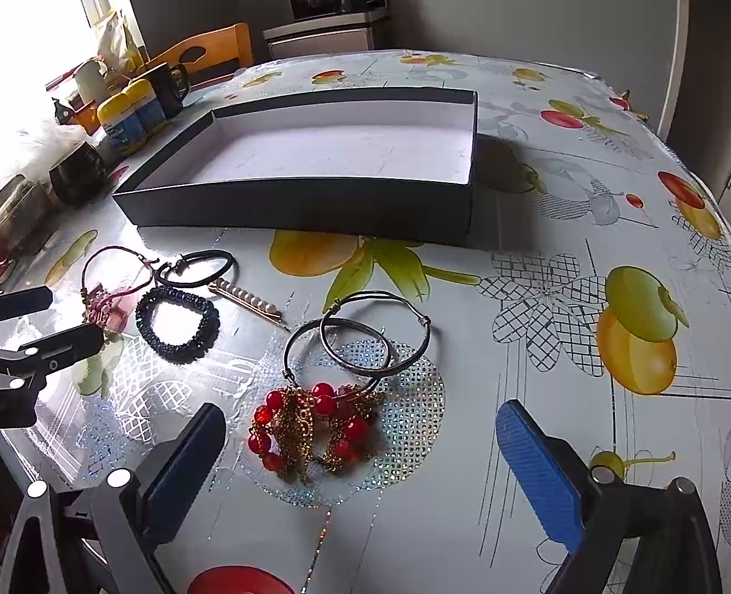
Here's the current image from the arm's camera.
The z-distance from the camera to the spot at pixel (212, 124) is 331 mm.
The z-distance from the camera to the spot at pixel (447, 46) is 1097 mm.
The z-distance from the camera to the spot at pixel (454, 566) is 89 mm.
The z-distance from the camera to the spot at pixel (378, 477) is 116 mm.
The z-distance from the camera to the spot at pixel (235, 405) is 142 mm.
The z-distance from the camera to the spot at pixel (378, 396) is 138 mm.
